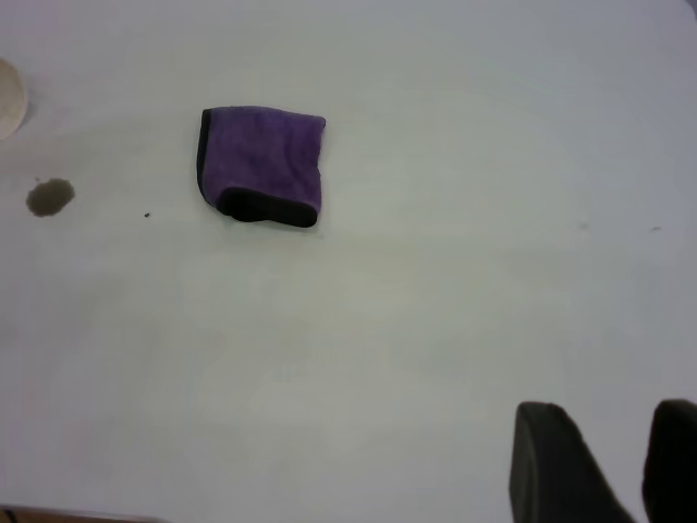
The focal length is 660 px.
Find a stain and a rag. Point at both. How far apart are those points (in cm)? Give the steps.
Stain: pixel (50, 197), depth: about 57.6 cm
Rag: pixel (263, 162), depth: about 58.7 cm
Difference across the image: about 18.4 cm
Depth difference = 58.7 - 57.6 = 1.1 cm
Total distance = sqrt(difference across the image^2 + depth difference^2) = sqrt(18.4^2 + 1.1^2) = 18.4 cm
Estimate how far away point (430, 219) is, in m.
0.56
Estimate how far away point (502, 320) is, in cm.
51.6
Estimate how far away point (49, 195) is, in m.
0.58
